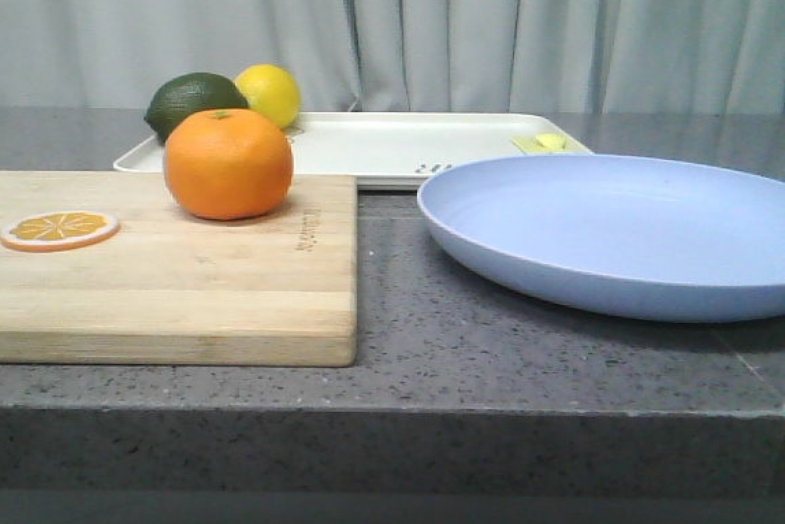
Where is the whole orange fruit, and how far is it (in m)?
(220, 164), 0.356 m
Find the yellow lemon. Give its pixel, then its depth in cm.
(270, 90), 64.1 cm
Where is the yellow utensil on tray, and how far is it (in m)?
(543, 142), 0.604 m
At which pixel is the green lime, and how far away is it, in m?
(181, 96), 0.585 m
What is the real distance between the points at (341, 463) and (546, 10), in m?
0.708
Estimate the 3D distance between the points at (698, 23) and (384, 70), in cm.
39.0
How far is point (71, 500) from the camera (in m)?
0.285
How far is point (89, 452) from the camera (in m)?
0.253
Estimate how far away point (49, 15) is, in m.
0.796
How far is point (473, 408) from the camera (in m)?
0.243
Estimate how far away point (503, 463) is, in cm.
25.2
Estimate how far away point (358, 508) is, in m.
0.286
